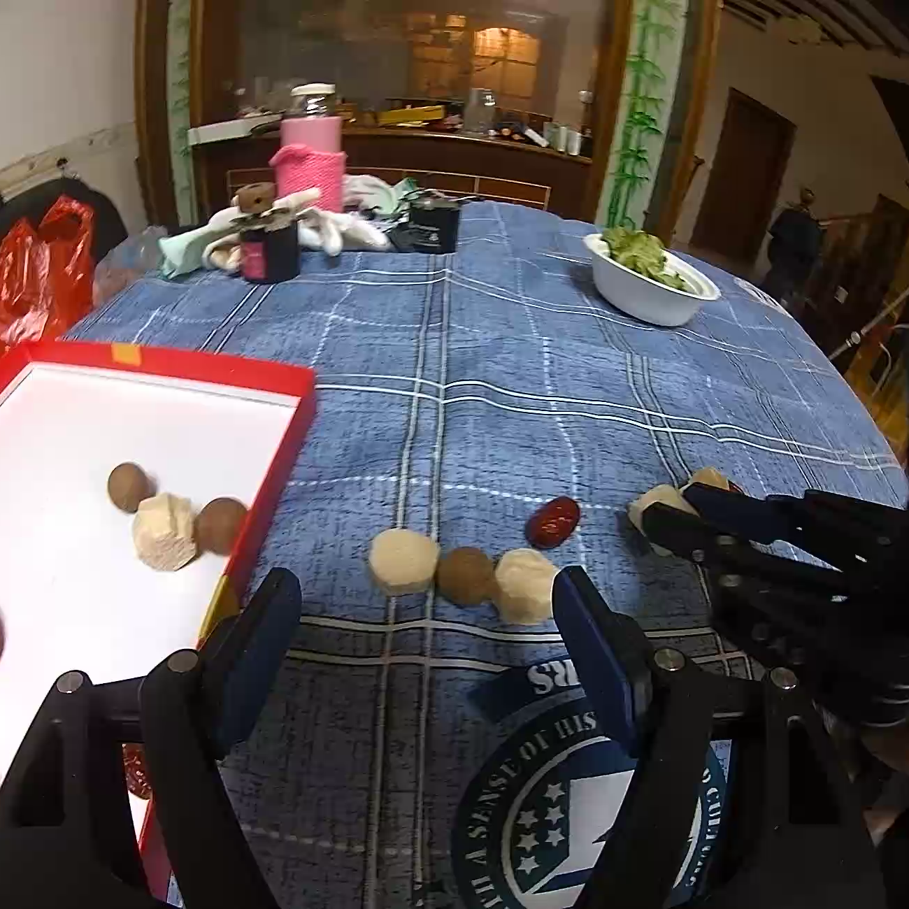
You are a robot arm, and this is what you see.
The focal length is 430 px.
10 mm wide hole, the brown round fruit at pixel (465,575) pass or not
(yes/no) no
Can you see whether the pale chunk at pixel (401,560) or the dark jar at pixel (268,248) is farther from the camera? dark jar
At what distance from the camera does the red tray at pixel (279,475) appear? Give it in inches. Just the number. 7.3
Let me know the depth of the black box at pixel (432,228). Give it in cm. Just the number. 40.5
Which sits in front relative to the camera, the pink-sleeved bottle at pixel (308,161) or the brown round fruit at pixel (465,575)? brown round fruit
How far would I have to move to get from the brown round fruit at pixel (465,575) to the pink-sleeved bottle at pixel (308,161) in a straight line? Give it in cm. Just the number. 45.2
